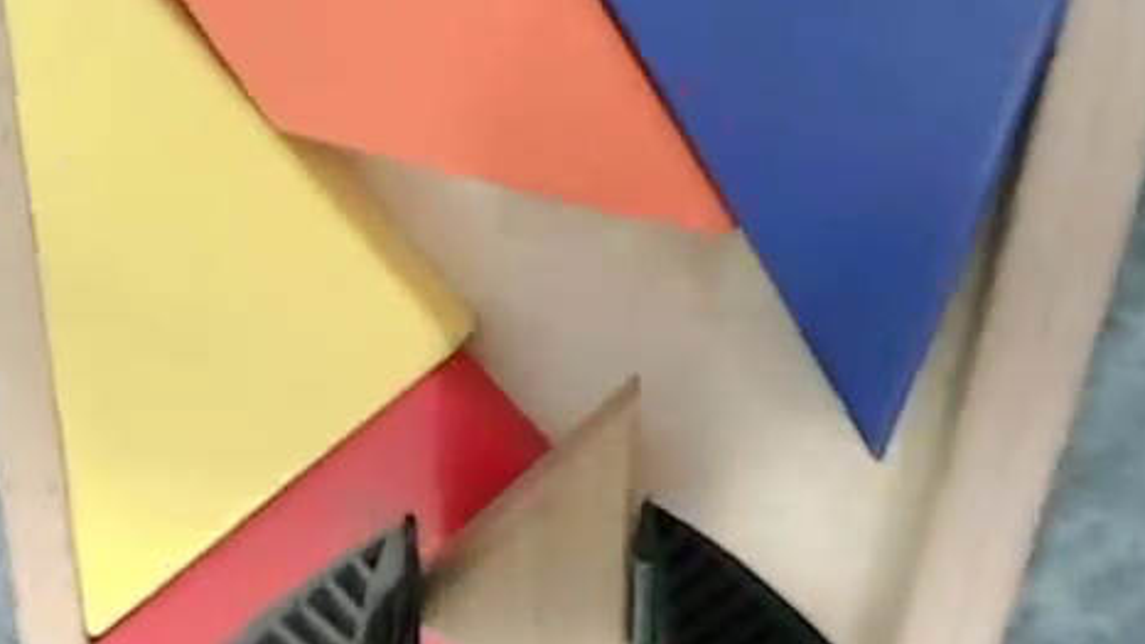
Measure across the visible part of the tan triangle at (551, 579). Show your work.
True span ≈ 2.3 cm
Endpoints: (428, 575), (627, 582)
Span in the image = sqrt((627 - 428)^2 + (582 - 575)^2) = 199 px
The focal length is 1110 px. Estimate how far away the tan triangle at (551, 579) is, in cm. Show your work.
Distance from the camera = focal length * true span / span in the image = 1110 * 2.3 / 199 = 12.8 cm
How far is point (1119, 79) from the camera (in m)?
0.102
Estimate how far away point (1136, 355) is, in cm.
11.4
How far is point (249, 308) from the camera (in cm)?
13.4
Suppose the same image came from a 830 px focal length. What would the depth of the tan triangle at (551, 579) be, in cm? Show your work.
Distance from the camera = focal length * true span / span in the image = 830 * 2.3 / 199 = 9.6 cm
